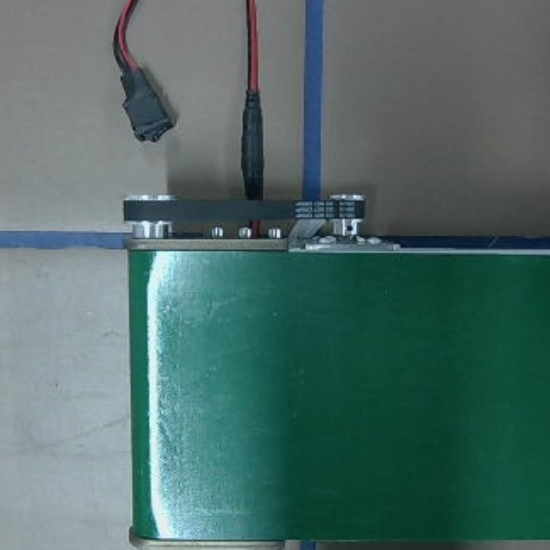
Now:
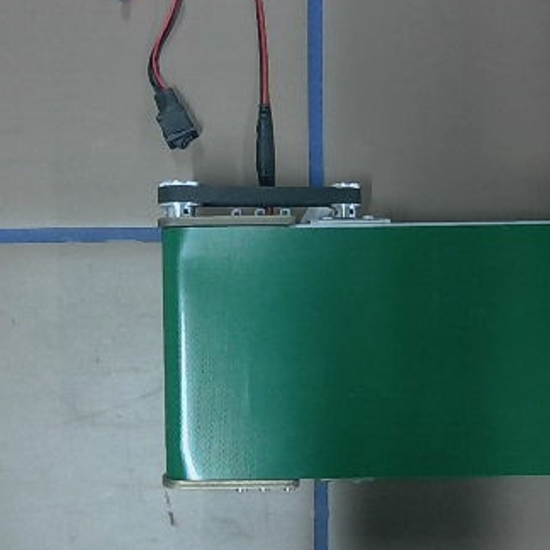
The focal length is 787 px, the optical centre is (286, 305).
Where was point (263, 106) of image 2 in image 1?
[251, 92]
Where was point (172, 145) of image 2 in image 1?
[141, 137]
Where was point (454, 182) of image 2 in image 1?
[471, 188]
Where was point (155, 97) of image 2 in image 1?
[122, 79]
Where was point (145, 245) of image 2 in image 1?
[110, 253]
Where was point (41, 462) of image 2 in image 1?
out of view
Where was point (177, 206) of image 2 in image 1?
[146, 225]
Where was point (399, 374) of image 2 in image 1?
[403, 425]
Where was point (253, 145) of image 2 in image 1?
[238, 139]
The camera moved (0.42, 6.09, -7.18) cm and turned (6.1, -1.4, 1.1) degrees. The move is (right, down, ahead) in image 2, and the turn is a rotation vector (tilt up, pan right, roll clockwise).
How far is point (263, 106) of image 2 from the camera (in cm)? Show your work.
In image 1: (251, 92)
Lens distortion: small
Corrected for the turn = (251, 92) rotated by (-6.1, 1.4, -1.1) degrees = (268, 180)
Disparity in y = 180 - 106 = 74 px
Pixels from centre = 180 - 305 = -125 px
Depth = (focal length · move down - pixels from centre · move ahead) / disparity = (787 · 6.09 - (-125) · (-7.18)) / 74 = (4792.83 - 897.5) / 74 = 3895.33 / 74 = 52.6 cm
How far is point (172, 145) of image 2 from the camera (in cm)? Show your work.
In image 1: (141, 137)
Lens distortion: small
Corrected for the turn = (141, 137) rotated by (-6.1, 1.4, -1.1) degrees = (161, 226)
Disparity in y = 226 - 145 = 81 px
Pixels from centre = 226 - 305 = -79 px
Depth = (focal length · move down - pixels from centre · move ahead) / disparity = (787 · 6.09 - (-79) · (-7.18)) / 81 = (4792.83 - 567.22) / 81 = 4225.61 / 81 = 52.2 cm
